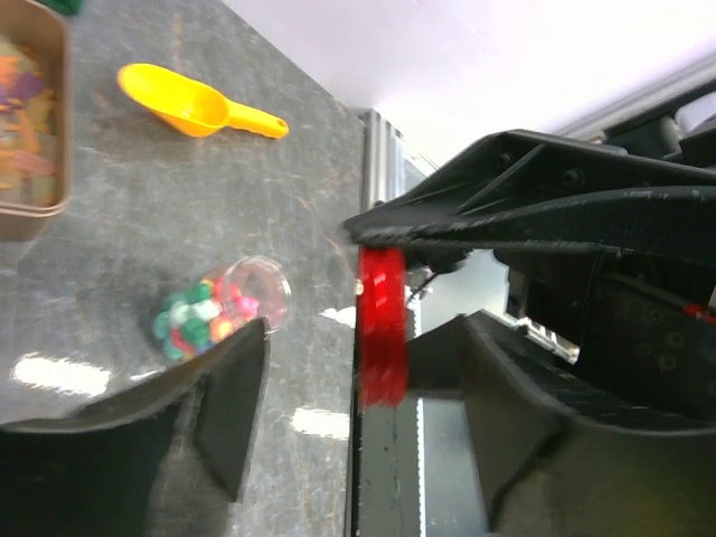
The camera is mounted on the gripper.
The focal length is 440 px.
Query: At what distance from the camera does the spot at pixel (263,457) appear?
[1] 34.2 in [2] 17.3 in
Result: 2
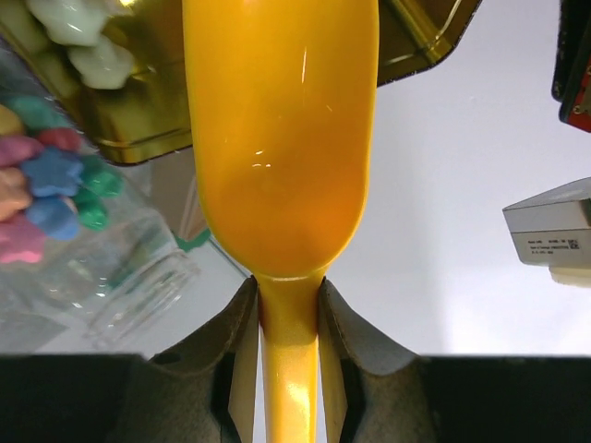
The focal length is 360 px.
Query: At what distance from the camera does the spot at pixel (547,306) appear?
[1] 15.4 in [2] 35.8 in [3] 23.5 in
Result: 3
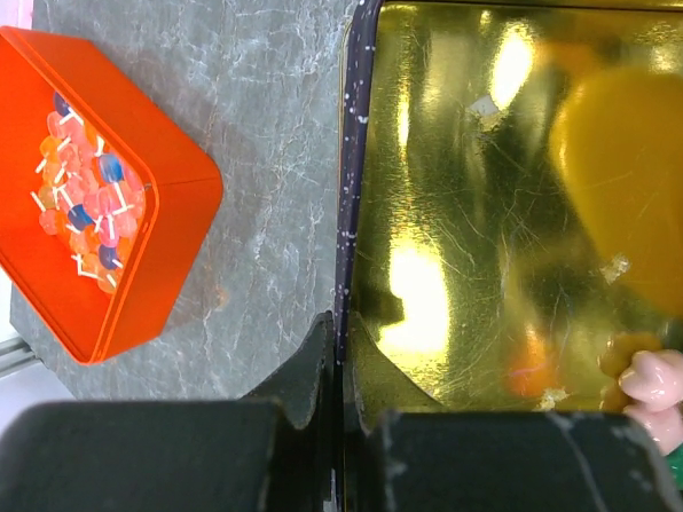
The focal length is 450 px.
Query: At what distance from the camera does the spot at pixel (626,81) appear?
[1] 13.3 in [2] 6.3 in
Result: 2
